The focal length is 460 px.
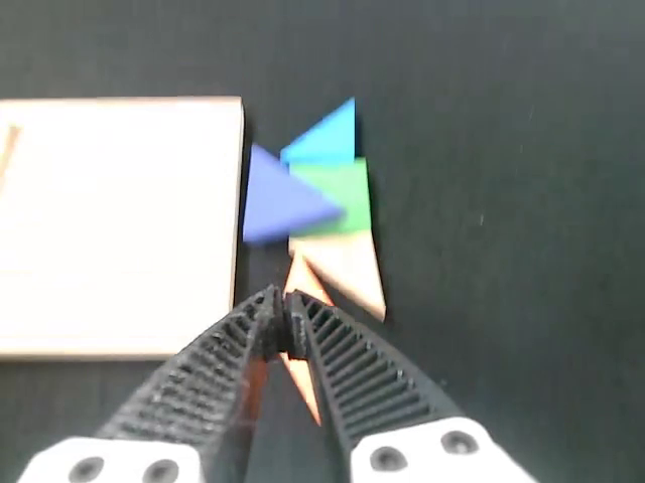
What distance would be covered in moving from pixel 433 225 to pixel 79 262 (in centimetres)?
15.7

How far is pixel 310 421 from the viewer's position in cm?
16.9

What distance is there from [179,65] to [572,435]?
259 mm

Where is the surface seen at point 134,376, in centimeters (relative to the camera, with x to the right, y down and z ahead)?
(-7.0, 5.5, 17.8)

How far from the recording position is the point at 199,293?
0.625 feet

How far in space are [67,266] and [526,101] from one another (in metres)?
0.238

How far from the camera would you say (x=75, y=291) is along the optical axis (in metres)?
0.192

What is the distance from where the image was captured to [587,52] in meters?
0.259

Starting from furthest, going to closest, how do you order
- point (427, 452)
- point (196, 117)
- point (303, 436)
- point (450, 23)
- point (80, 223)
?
point (450, 23) → point (196, 117) → point (80, 223) → point (303, 436) → point (427, 452)

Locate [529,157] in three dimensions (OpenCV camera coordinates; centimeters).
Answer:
(10.4, -3.8, 22.5)

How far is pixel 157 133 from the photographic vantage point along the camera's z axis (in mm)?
235

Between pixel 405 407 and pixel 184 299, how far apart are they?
12.6 cm

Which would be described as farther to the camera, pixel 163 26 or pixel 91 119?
pixel 163 26

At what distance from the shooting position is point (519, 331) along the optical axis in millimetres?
184

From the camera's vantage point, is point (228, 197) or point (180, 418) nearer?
point (180, 418)

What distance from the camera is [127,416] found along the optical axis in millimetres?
82

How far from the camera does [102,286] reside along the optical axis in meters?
0.194
